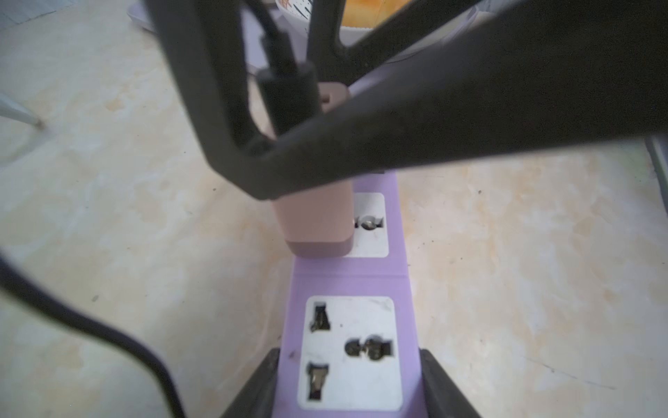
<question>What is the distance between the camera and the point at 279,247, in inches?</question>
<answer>5.1 inches.</answer>
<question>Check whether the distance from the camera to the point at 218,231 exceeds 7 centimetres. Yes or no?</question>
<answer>Yes.</answer>
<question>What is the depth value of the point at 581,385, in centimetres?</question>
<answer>9.9 centimetres.</answer>
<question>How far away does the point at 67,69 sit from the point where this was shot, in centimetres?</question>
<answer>22.1 centimetres.</answer>
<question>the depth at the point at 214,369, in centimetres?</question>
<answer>9.9 centimetres.</answer>
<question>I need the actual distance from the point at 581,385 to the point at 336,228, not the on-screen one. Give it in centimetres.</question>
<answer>12.5 centimetres.</answer>
